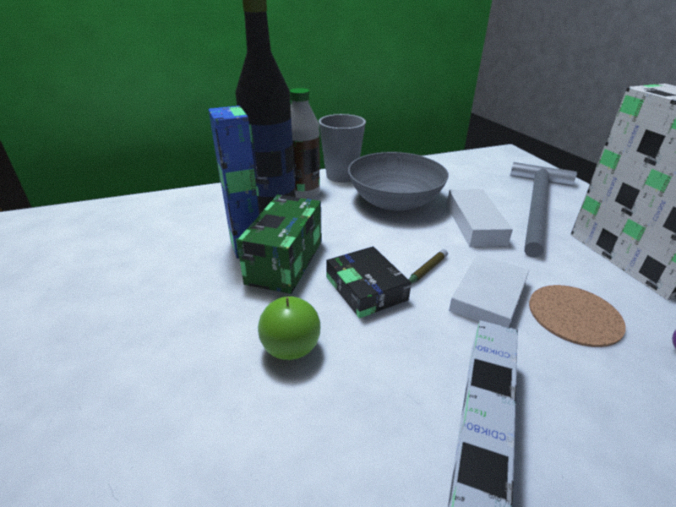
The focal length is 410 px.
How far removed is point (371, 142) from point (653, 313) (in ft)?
2.32

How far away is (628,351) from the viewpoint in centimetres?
43.9

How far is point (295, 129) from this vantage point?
2.131 feet

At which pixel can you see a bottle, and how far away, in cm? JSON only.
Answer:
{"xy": [305, 144], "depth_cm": 66.4}

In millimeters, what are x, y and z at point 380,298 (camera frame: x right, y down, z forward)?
(49, 52, 474)

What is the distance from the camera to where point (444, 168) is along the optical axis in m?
0.69

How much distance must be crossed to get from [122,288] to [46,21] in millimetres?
525

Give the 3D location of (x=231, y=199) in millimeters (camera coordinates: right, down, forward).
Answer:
(-134, -67, 519)

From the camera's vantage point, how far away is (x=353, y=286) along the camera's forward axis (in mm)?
476

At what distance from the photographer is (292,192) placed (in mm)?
659

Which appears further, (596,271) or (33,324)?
(596,271)

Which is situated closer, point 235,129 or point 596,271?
point 235,129

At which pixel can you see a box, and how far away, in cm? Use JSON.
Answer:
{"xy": [367, 280], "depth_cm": 48.5}

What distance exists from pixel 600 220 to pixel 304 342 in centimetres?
45.2

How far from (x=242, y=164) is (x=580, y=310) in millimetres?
435

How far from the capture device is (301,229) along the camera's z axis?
0.51m

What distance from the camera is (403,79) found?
97.0 cm

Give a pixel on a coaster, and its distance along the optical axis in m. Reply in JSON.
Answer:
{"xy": [577, 316], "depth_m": 0.476}

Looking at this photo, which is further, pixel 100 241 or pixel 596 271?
pixel 100 241

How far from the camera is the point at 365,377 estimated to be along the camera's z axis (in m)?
0.41
